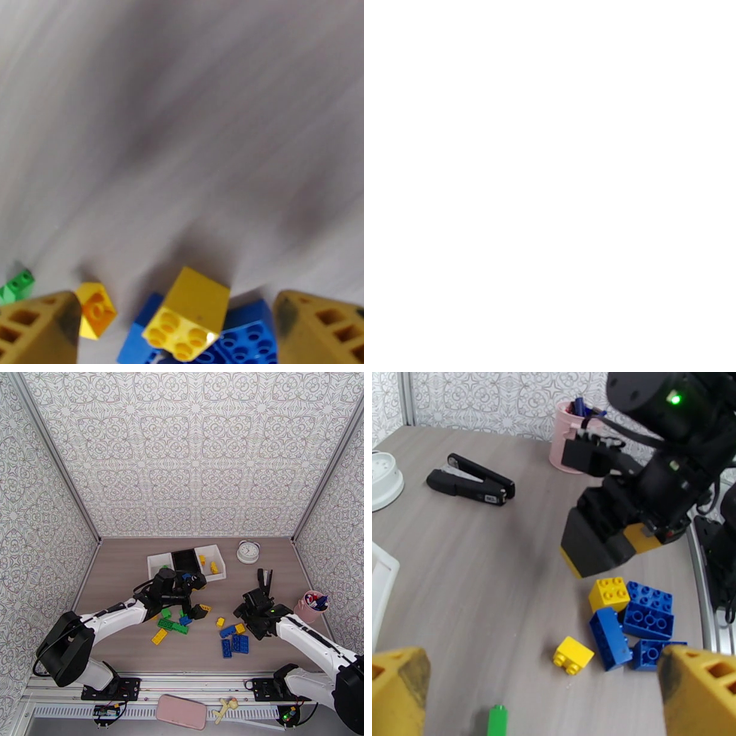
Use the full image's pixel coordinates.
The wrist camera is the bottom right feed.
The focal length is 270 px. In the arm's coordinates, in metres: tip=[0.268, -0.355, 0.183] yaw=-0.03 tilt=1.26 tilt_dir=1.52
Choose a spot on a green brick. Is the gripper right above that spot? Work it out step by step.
Green brick: at (496, 722)
Where the gripper would land: (528, 712)
Error right in the image ≈ -0.029 m
Error up in the image ≈ -0.014 m
Image right, in the arm's axes = (cos(yaw), sin(yaw)) = (cos(-0.03), sin(-0.03)) = (1.000, -0.030)
Image up, in the arm's axes = (-sin(yaw), cos(yaw)) = (0.030, 1.000)
Move = error right * image right + error up * image up = -0.029 * (1.000, -0.030) + (-0.014) * (0.030, 1.000) = (-0.029, -0.013) m
New position = tip + move = (0.268, -0.355) + (-0.029, -0.013) = (0.239, -0.368) m
Distance to move = sqrt((-0.029)^2 + (-0.013)^2) = 0.032 m
Lined up (within 0.02 m)? 0.032 >= 0.02, so no
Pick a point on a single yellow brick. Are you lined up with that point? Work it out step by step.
Single yellow brick: at (573, 654)
Where the gripper would land: (528, 712)
Error right in the image ≈ 0.040 m
Error up in the image ≈ 0.054 m
Image right, in the arm's axes = (cos(yaw), sin(yaw)) = (cos(-0.03), sin(-0.03)) = (1.000, -0.030)
Image up, in the arm's axes = (-sin(yaw), cos(yaw)) = (0.030, 1.000)
Move = error right * image right + error up * image up = 0.040 * (1.000, -0.030) + 0.054 * (0.030, 1.000) = (0.042, 0.053) m
New position = tip + move = (0.268, -0.355) + (0.042, 0.053) = (0.310, -0.302) m
Distance to move = sqrt(0.042^2 + 0.053^2) = 0.068 m
Lined up (within 0.02 m)? 0.068 >= 0.02, so no
